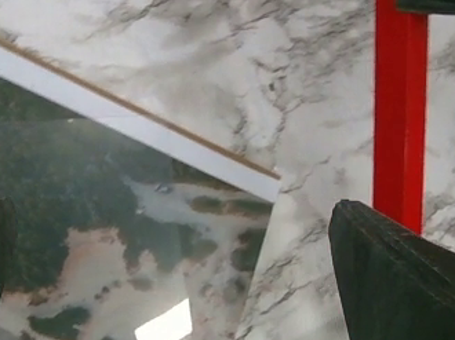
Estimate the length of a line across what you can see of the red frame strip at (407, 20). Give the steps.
True span ≈ 2.4 cm
Edges: (376, 20), (426, 21)
Span in the image = √((426 − 376)² + (21 − 20)²) = 50 px
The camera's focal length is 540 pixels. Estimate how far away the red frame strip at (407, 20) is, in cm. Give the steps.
Distance = focal length × true span / span in the image = 540 × 2.4 / 50 = 25.9 cm
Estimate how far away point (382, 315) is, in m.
0.109
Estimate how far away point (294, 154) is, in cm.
40.0
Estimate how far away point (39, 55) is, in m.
0.327
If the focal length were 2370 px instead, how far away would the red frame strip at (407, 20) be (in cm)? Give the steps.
Distance = focal length × true span / span in the image = 2370 × 2.4 / 50 = 113.8 cm
